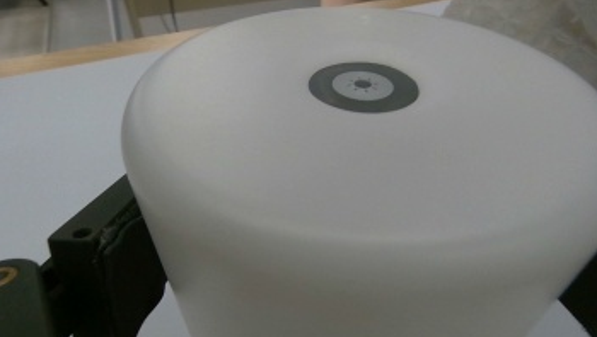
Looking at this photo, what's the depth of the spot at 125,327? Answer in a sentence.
The range from the camera to the spot at 125,327 is 2.9 in.
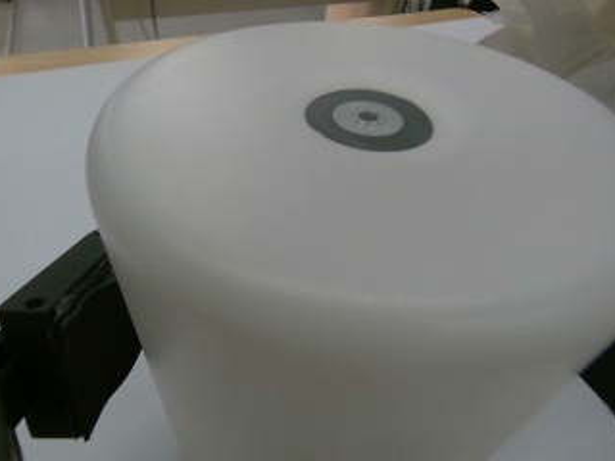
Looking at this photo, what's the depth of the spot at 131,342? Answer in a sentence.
The range from the camera to the spot at 131,342 is 3.3 in.
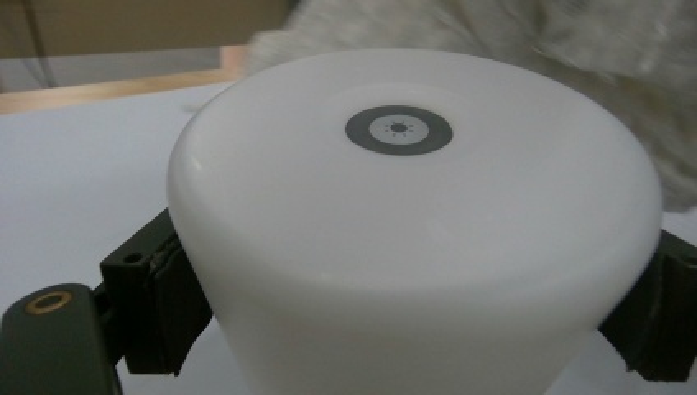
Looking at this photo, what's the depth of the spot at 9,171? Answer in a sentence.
The range from the camera to the spot at 9,171 is 9.9 in.
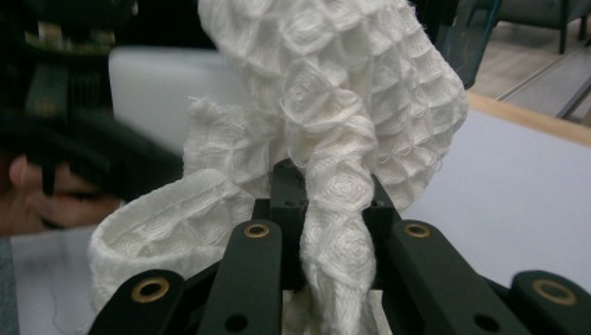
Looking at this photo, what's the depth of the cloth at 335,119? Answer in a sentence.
The range from the camera to the cloth at 335,119 is 3.2 in.
